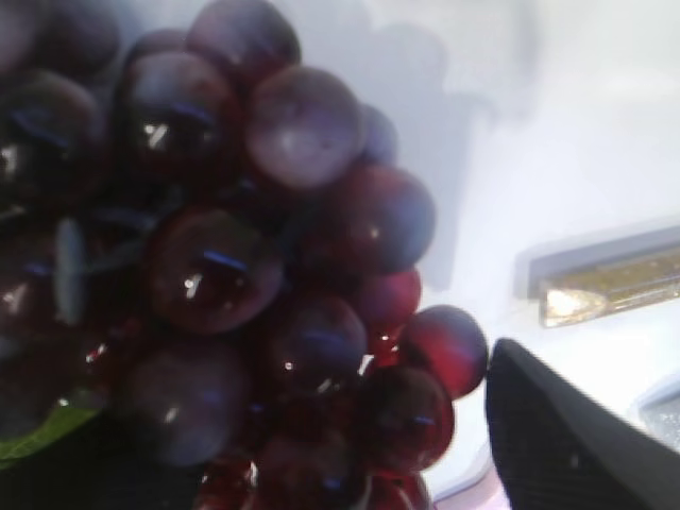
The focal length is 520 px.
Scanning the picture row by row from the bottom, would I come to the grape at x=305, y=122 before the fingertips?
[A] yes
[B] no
[B] no
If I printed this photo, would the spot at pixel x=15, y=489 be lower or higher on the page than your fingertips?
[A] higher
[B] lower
[B] lower
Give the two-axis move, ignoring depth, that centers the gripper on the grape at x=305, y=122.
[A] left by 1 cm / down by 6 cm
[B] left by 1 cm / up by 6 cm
[B] left by 1 cm / up by 6 cm
